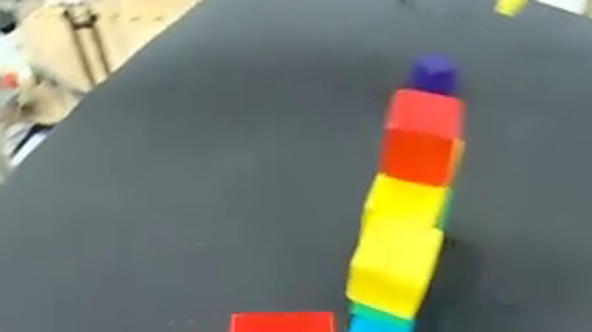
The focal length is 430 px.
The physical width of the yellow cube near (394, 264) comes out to 0.031 m.
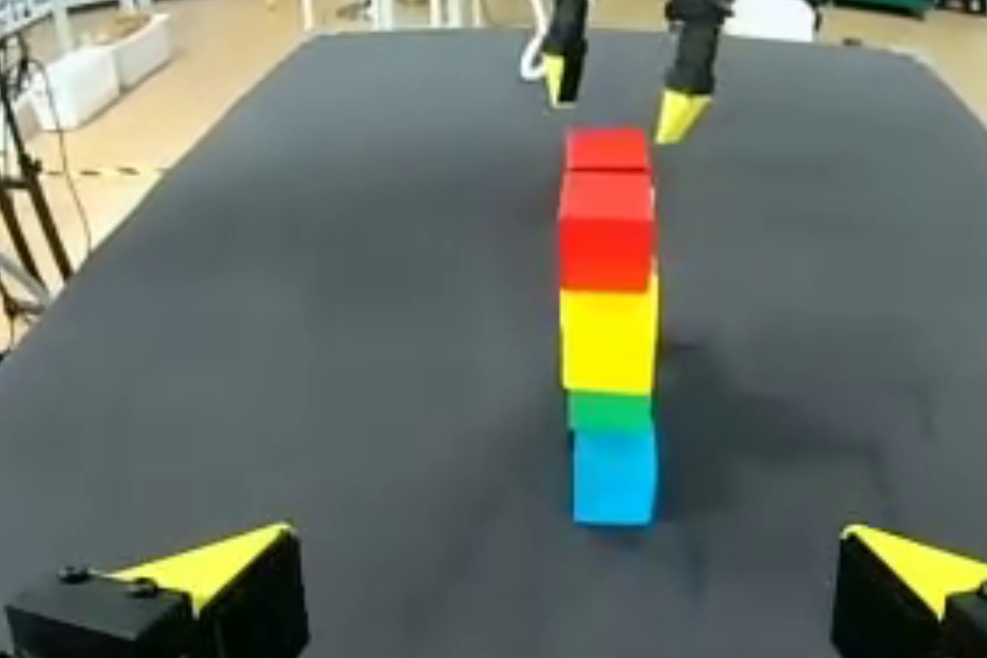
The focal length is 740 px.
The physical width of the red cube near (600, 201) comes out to 0.030 m.
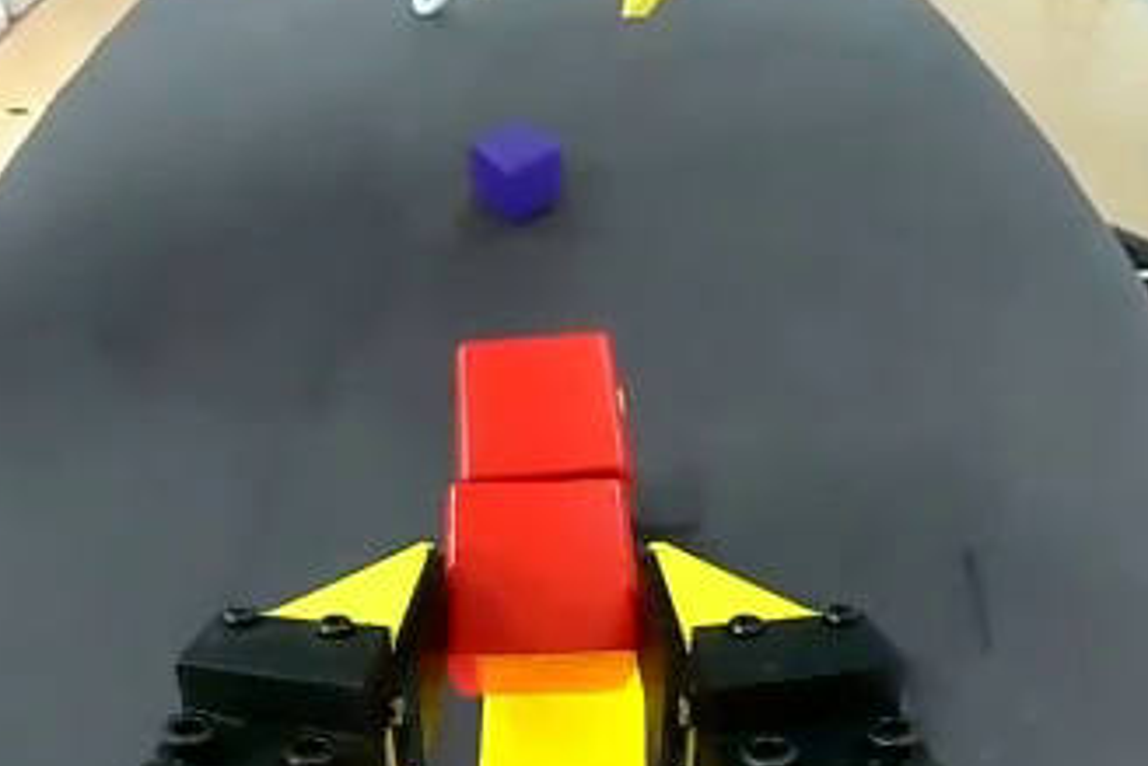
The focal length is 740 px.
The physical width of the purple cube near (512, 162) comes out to 0.042 m.
